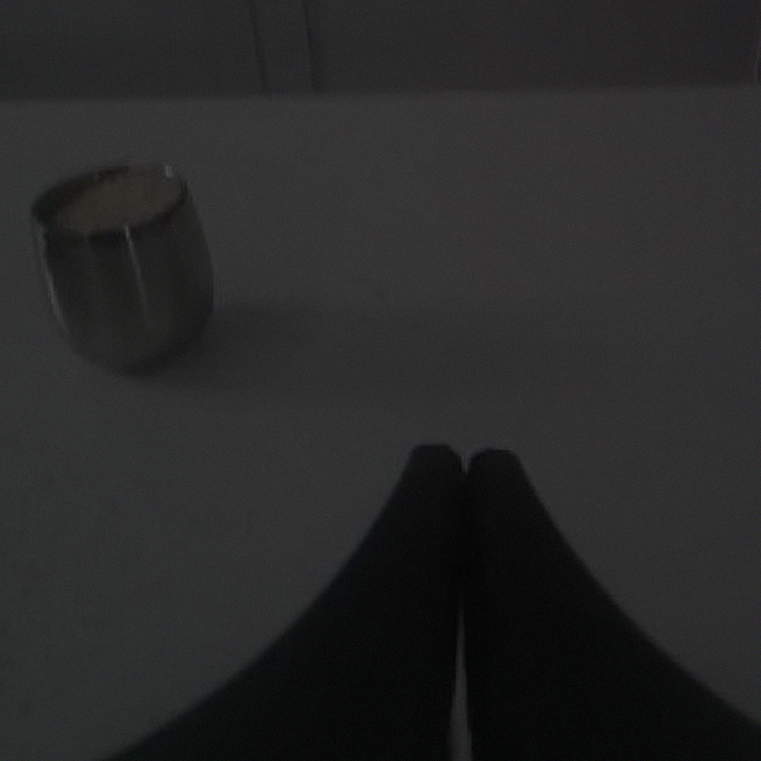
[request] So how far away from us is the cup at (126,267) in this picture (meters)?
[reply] The camera is 0.41 m from the cup at (126,267).
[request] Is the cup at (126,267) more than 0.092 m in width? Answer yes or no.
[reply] No.
